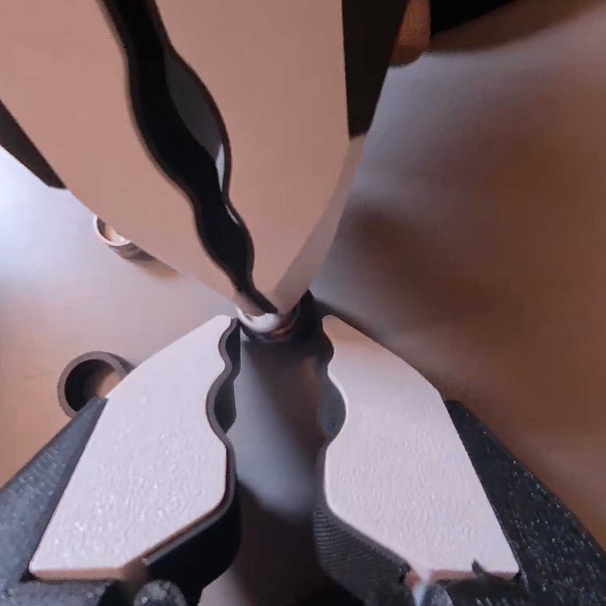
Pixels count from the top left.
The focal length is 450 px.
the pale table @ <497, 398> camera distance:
0.141 m
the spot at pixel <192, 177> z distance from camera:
0.093 m
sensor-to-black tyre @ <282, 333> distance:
0.142 m
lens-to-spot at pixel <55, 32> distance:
0.072 m
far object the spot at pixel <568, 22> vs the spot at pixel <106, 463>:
the spot at pixel <568, 22>
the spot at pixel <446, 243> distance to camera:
0.157 m
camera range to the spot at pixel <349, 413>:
0.089 m
